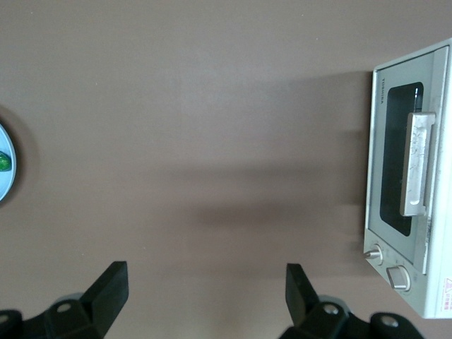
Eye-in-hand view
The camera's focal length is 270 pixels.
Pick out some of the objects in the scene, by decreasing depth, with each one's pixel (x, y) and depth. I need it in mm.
- light blue plate: [6, 178]; 537 mm
- green vegetable: [6, 164]; 519 mm
- white microwave oven: [408, 231]; 394 mm

